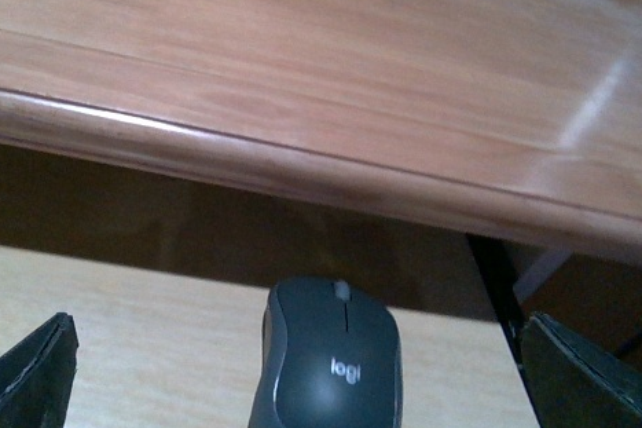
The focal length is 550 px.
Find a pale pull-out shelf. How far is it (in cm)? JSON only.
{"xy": [125, 329], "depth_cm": 23.2}
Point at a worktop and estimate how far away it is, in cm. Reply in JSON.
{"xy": [386, 25], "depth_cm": 34.4}
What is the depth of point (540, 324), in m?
0.095
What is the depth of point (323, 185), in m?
0.218
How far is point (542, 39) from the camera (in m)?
0.397
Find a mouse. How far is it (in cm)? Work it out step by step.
Position in the image: (329, 390)
Endpoints: (259, 382), (402, 402)
Span in pixels = √((402 − 259)² + (402 − 382)²) = 144 px
True span ≈ 5.3 cm
Distance from the camera = focal length × true span / span in pixels = 550 × 5.3 / 144 = 20.2 cm
